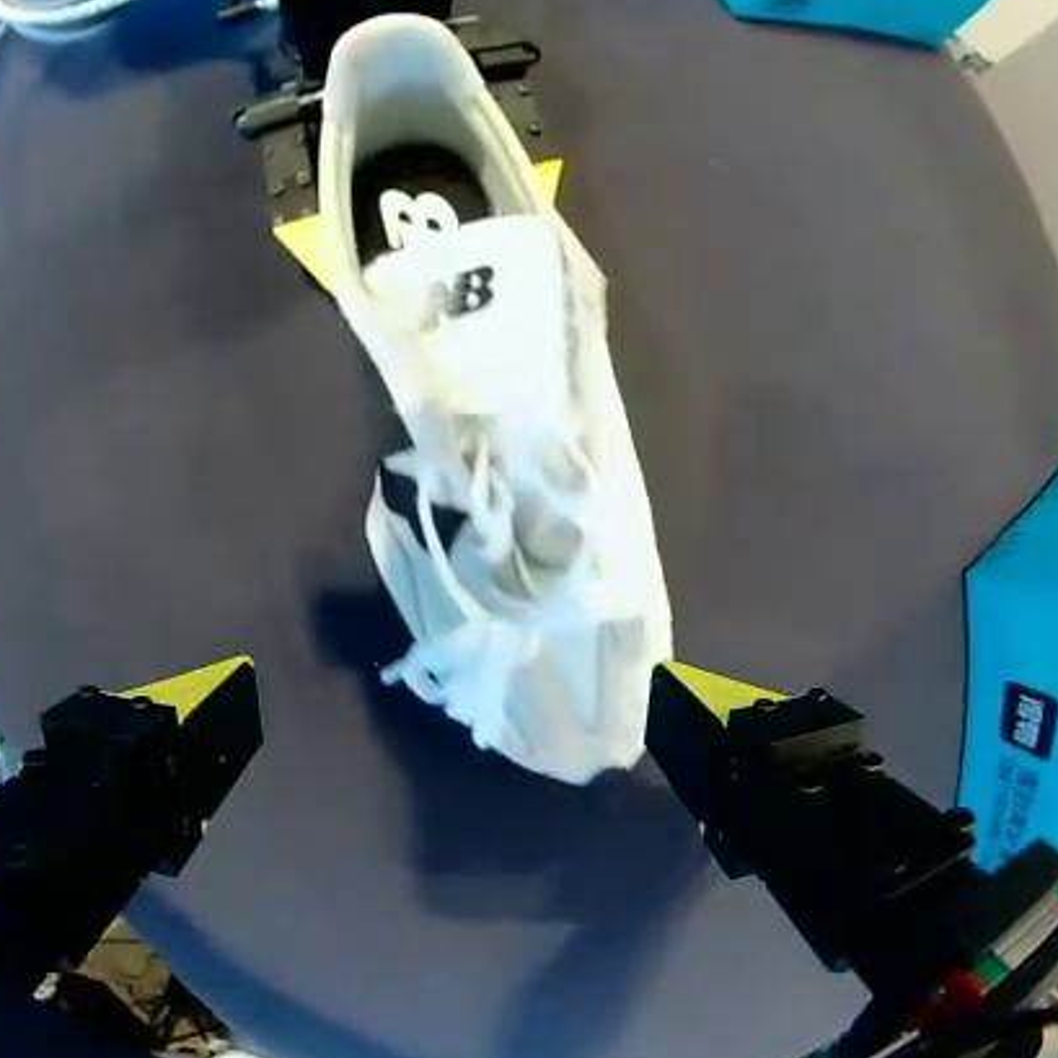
**Quick one: in the image, is the sneaker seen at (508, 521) down or up from the insole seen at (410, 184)?**
down

**Which direction in the image, down or up, should the sneaker be moved toward the tongue?**
up

**Robot gripper fingers open to 0.025 meters: is the tongue too wide to fit between them?**
Yes.

**Does moving the insole to where the tongue is mean moving it farther from the camera or closer to the camera?**
closer

